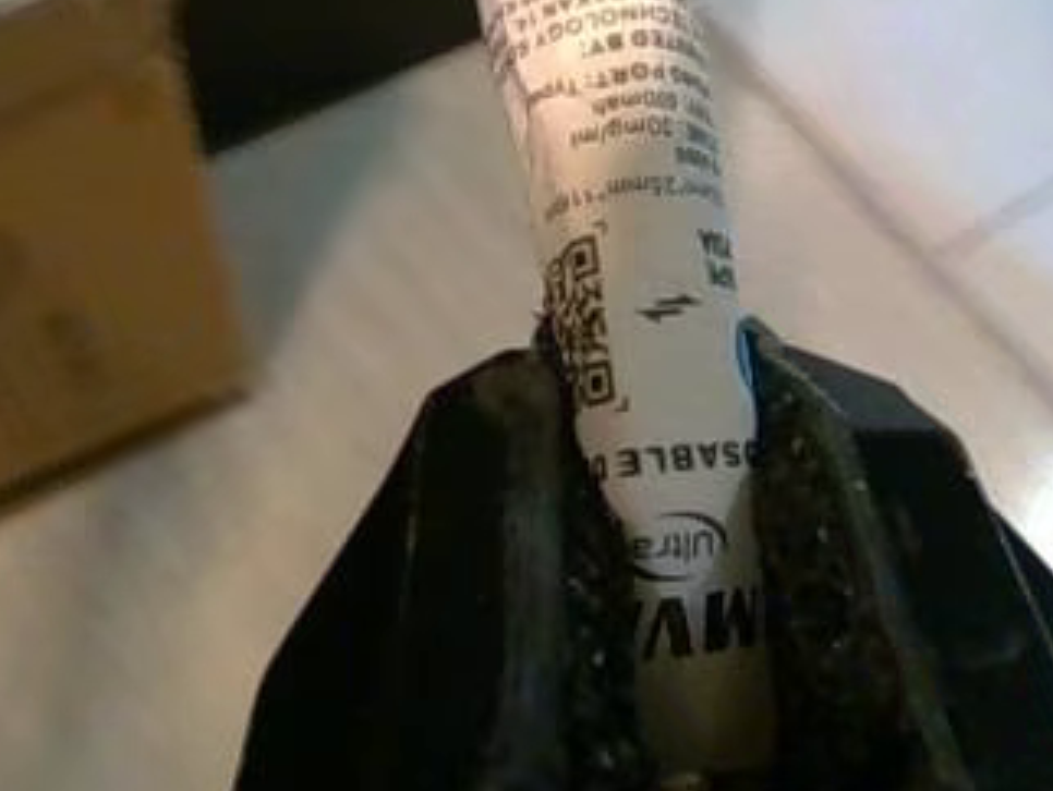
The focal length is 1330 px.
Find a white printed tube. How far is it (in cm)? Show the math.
Position in the image: (586, 53)
Edge pixels: (515, 143), (713, 115)
Size in pixels = sqrt((713 - 515)**2 + (143 - 115)**2) = 200 px
Physical size ~ 1.5 cm
Depth = focal length * physical size / size in pixels = 1330 * 1.5 / 200 = 10.0 cm
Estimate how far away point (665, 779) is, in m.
0.076
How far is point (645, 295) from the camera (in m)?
0.086
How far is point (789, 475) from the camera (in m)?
0.078
